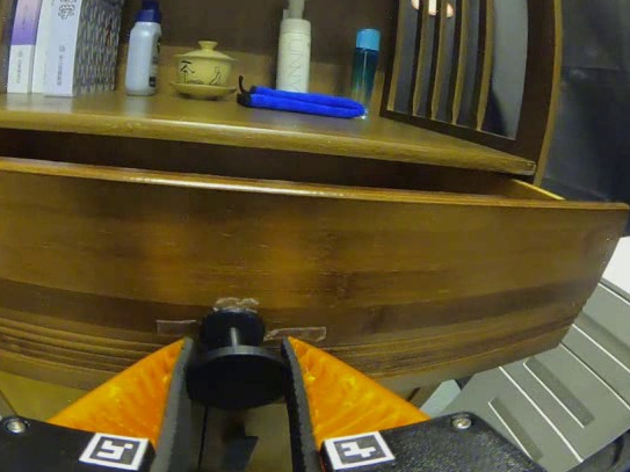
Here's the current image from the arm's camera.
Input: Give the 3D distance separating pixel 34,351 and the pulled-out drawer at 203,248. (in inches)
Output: roughly 4.2 in
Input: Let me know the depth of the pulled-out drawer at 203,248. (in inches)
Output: Around 5.3 in.
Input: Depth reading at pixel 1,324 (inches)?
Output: It's about 5.0 in away.
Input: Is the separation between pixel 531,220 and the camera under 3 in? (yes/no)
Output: no
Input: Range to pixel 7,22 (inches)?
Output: Approximately 9.3 in.
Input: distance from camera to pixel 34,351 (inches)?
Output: Maybe 5.4 in.
